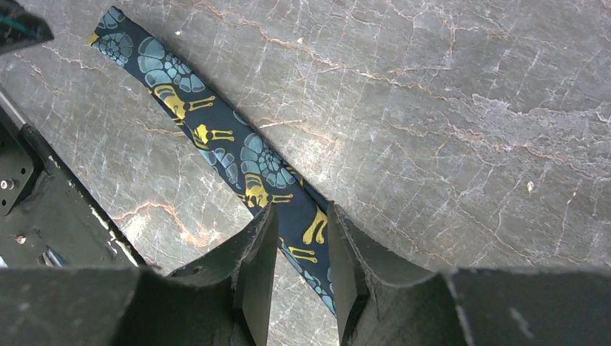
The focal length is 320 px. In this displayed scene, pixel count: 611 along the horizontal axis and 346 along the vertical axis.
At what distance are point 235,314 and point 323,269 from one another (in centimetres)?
13.9

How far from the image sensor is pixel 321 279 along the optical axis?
0.201 metres

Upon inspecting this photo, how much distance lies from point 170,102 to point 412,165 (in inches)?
6.97

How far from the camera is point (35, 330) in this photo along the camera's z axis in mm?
31

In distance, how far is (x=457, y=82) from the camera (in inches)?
7.46

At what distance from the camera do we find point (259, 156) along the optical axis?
0.718ft

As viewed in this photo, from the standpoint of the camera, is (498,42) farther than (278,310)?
No

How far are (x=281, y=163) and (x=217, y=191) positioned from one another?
0.193 feet

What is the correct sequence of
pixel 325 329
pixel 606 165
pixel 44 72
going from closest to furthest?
pixel 606 165 → pixel 325 329 → pixel 44 72

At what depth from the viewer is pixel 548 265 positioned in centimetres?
17.3

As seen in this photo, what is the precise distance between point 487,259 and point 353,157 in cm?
9.8

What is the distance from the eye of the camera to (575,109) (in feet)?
0.560

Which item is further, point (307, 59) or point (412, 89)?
point (307, 59)

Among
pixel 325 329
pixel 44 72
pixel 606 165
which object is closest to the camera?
pixel 606 165

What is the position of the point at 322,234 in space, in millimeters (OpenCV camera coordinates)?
(11, 39, 202)

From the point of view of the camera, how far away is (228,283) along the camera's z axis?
6.3 centimetres

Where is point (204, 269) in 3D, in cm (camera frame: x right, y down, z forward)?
(-2.4, 2.3, 7.6)

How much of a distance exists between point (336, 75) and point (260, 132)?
6.6 centimetres

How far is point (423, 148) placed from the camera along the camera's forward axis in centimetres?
19.5

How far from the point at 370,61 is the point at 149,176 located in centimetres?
19.3

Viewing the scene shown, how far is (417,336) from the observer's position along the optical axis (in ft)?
0.149

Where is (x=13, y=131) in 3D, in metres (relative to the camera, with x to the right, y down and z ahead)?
(-0.284, -0.040, 0.308)

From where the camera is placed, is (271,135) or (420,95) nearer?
(420,95)
